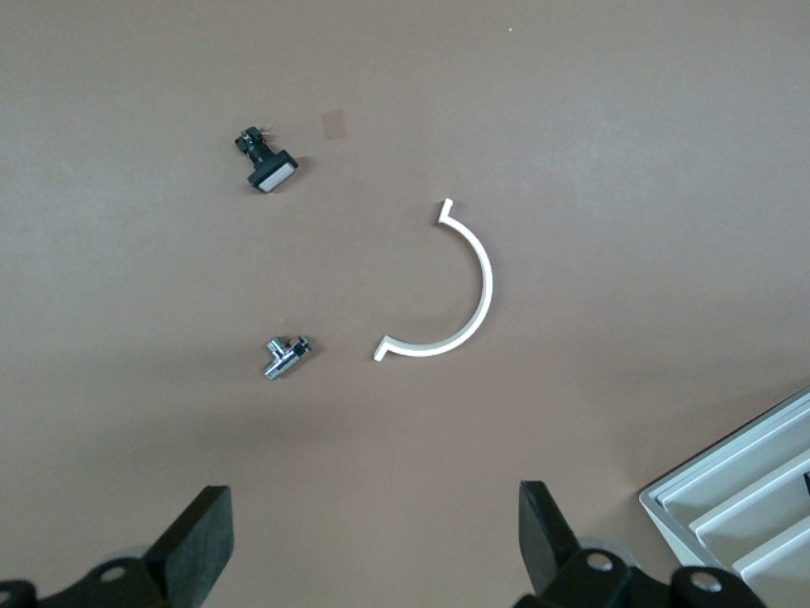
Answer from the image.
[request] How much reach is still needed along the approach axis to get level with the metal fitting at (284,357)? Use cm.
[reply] 38.6
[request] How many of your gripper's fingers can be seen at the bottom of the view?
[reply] Two of my gripper's fingers are visible.
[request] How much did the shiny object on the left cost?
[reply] I can't tell what it cost from a photo.
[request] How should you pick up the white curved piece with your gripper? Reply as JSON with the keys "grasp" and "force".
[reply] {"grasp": "close the fingers across the narrow strip near the middle of the arc", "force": "gentle, as the thin strip might bend or snap"}
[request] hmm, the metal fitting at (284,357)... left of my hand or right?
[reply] left
